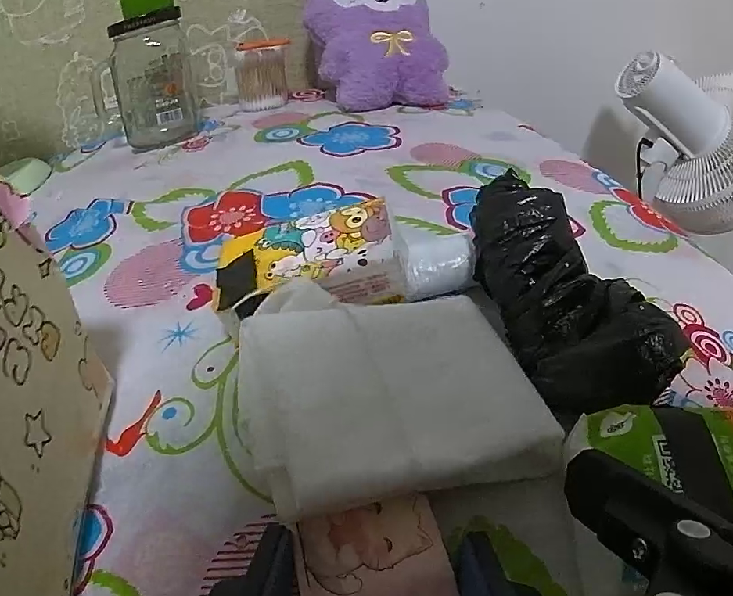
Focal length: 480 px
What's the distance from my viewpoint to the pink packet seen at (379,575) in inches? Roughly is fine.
4
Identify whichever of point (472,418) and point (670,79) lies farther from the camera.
point (670,79)
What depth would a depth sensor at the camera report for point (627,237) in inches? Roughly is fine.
10
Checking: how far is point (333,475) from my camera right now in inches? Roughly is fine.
4
